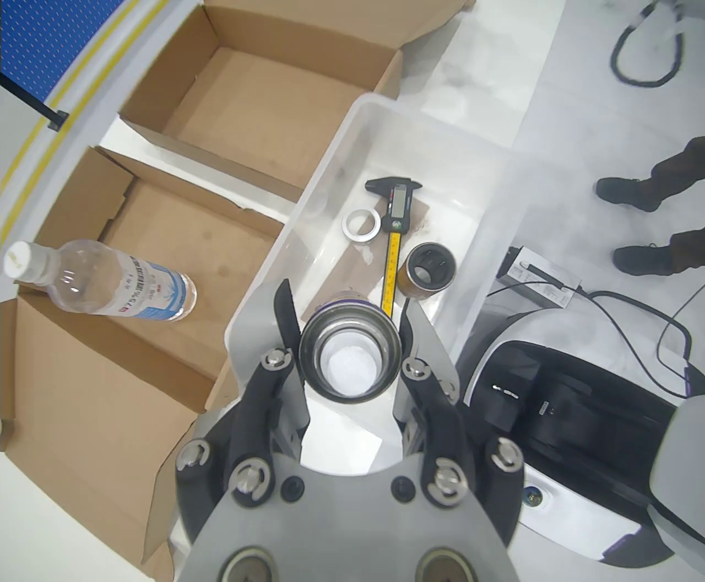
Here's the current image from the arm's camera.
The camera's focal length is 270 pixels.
1. the depth at the digital caliper seen at (396, 215)? Use inches.
12.9in
2. By how much does the camera's distance to the surface at (124, 323) exceed its distance to the steel cylindrical sleeve seen at (349, 358)? Use inches.
9.5in
3. Depth-wise, which is further back, the surface at (499, 227) or the surface at (172, 183)?
the surface at (172, 183)
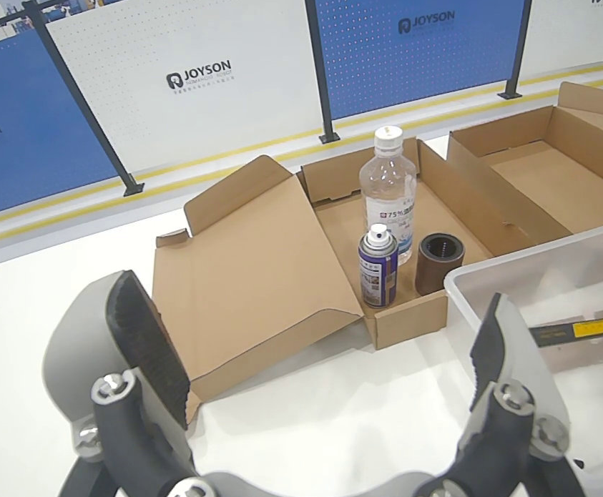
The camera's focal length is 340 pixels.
4. the depth at the spray can seen at (378, 267)? Use inches.
14.9in
5. Depth-wise, which is further back, the bottle seen at (389, 183) or the bench seen at (8, 384)?
the bench
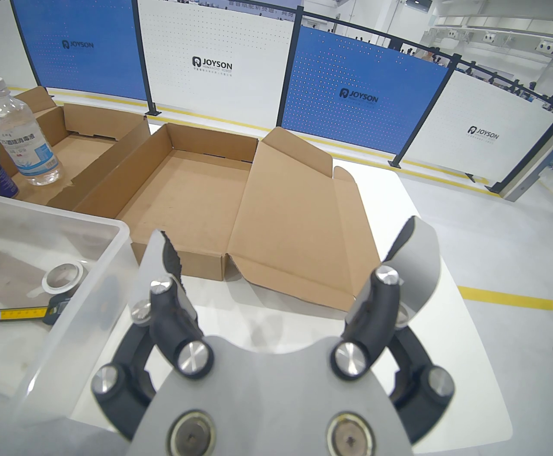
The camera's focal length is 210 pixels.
6. the depth at the bin seen at (108, 268)? Use inches.
7.7in
7. Depth-wise, which is further back, the surface at (297, 132) or the empty cardboard box seen at (185, 181)?
the surface at (297, 132)
